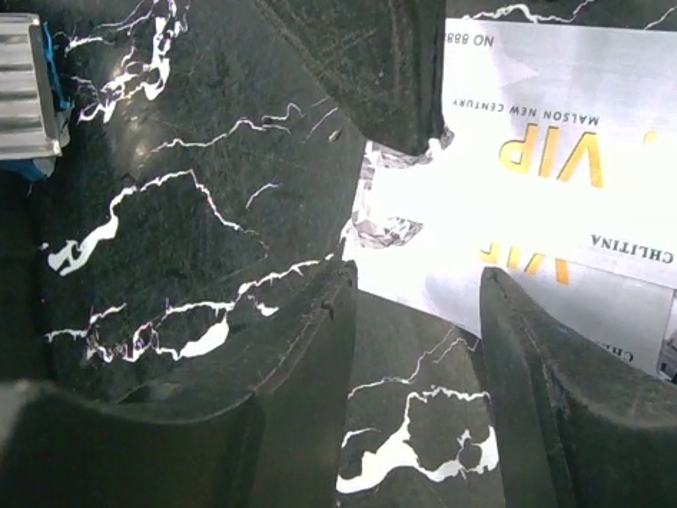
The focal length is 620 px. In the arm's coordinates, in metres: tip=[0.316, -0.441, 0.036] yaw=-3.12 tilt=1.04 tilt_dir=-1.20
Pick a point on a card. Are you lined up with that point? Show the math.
Card: pixel (568, 171)
Where the gripper would land, going straight down: (441, 277)
Gap right in the image ≈ 0.034 m
Gap up in the image ≈ 0.026 m
Image right, in the arm's axes = (cos(yaw), sin(yaw)) = (cos(-3.12), sin(-3.12)) = (-1.000, -0.022)
Image up, in the arm's axes = (-sin(yaw), cos(yaw)) = (0.022, -1.000)
Move = gap right × image right + gap up × image up = 0.034 × (-1.000, -0.022) + 0.026 × (0.022, -1.000) = (-0.033, -0.027) m
New position = tip + move = (0.316, -0.441) + (-0.033, -0.027) = (0.283, -0.468) m
Length of the move = √((-0.033)² + (-0.027)²) = 0.043 m
Lined up (within 0.02 m)? 0.043 ≥ 0.02, so no
